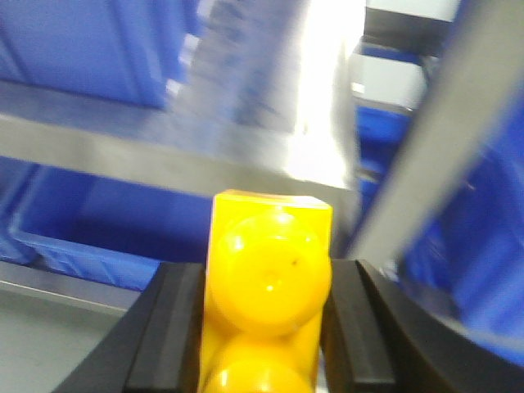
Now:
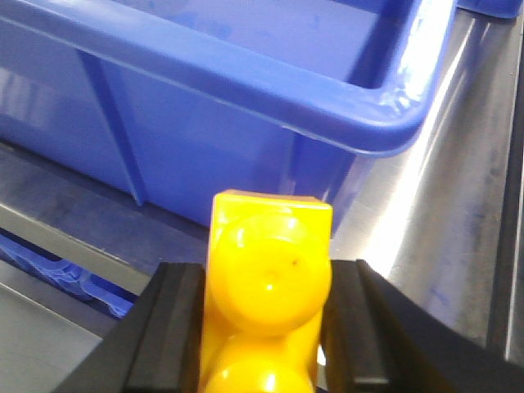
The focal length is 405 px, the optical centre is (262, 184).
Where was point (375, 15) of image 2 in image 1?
out of view
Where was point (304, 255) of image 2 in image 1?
moved
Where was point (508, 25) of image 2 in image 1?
out of view
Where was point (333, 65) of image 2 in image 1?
out of view
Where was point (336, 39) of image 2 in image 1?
out of view
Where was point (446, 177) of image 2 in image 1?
[274, 52]
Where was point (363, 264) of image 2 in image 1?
on the gripper
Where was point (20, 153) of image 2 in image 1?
out of view
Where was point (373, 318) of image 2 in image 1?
on the gripper
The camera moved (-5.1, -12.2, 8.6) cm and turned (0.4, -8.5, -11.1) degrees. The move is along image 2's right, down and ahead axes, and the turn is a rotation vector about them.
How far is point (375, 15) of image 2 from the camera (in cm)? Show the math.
Match in image 1: out of view, so can't triangulate
Depth by eye ≈ 43.8 cm
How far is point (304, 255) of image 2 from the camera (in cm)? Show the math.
Match in image 1: it moved, so can't triangulate
Depth by eye ≈ 9.1 cm
